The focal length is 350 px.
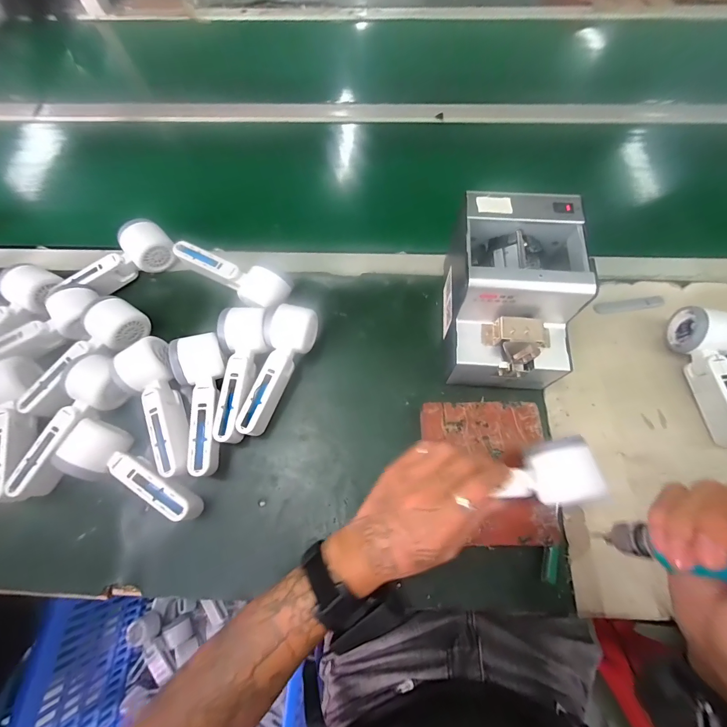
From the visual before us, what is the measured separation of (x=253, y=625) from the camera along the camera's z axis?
309 mm

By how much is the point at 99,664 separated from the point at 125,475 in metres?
0.68

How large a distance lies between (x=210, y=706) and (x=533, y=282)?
0.45 meters

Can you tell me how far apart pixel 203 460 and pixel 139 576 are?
0.432 feet

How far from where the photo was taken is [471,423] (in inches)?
15.22

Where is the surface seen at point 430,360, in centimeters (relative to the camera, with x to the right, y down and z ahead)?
(8.8, -0.6, 45.6)

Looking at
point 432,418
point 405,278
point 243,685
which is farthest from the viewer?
point 405,278

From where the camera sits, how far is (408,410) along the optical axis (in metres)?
0.43

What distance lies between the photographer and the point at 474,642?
0.43m

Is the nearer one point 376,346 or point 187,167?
point 376,346

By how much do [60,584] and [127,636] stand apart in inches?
23.81

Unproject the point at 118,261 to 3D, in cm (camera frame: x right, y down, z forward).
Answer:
(-32.9, -13.8, 48.4)

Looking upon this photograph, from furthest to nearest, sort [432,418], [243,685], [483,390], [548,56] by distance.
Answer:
[548,56], [483,390], [432,418], [243,685]

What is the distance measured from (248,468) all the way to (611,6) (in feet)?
4.12

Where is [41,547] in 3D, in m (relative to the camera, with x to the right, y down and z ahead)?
(-0.345, 0.196, 0.398)

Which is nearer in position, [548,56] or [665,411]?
[665,411]

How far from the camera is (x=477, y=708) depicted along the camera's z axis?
397mm

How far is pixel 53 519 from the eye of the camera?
1.349 feet

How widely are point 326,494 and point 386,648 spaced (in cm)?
23.9

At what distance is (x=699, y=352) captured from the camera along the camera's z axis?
1.343 feet

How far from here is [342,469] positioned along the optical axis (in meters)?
0.41

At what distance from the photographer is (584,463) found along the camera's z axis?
312 mm

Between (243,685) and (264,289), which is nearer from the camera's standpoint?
(243,685)
